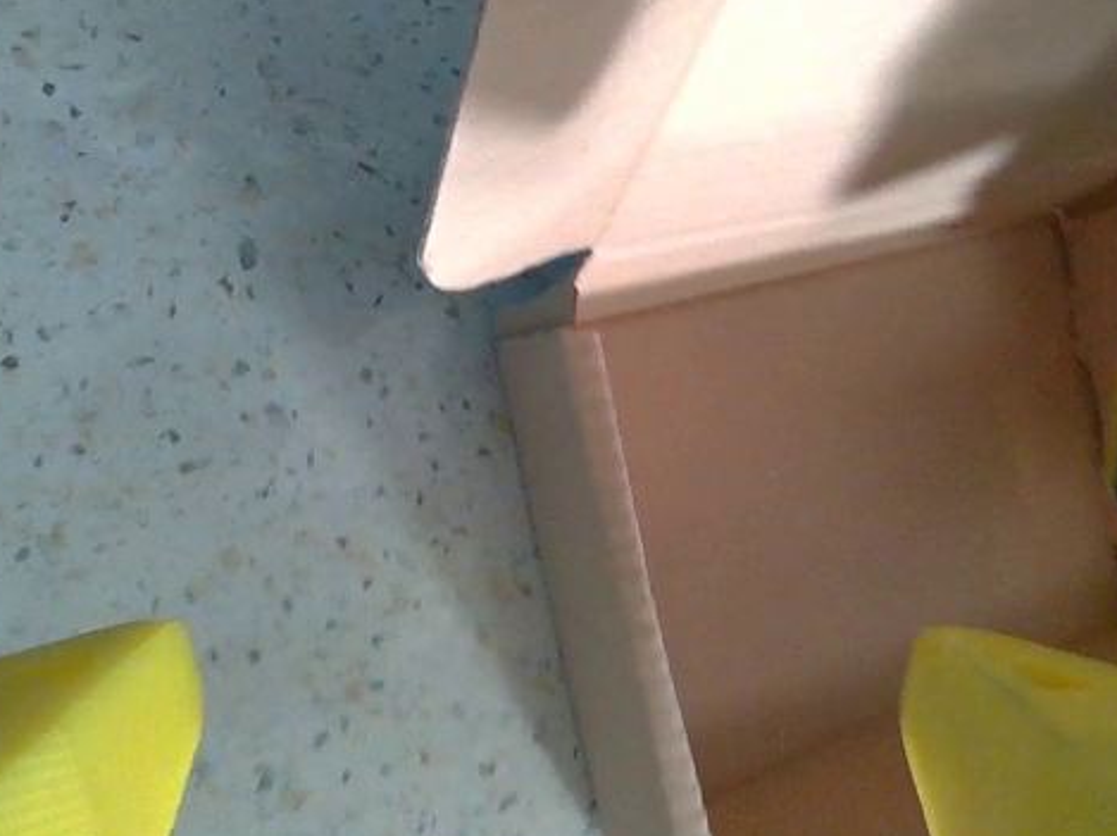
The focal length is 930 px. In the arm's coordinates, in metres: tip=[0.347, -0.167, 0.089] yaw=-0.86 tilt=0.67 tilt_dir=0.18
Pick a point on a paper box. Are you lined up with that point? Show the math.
Paper box: at (799, 453)
Where the gripper would land if lowered straight down: (385, 562)
Offset right in the image: about 0.087 m
Offset up in the image: about 0.019 m
Image right, in the arm's axes = (cos(yaw), sin(yaw)) = (cos(-0.86), sin(-0.86)) = (0.652, -0.758)
Image up, in the arm's axes = (-sin(yaw), cos(yaw)) = (0.758, 0.652)
Move = offset right * image right + offset up * image up = 0.087 * (0.652, -0.758) + 0.019 * (0.758, 0.652) = (0.071, -0.054) m
New position = tip + move = (0.347, -0.167) + (0.071, -0.054) = (0.418, -0.221) m
Length of the move = sqrt(0.071^2 + (-0.054)^2) = 0.089 m
Lined up (within 0.02 m)? 0.089 >= 0.02, so no
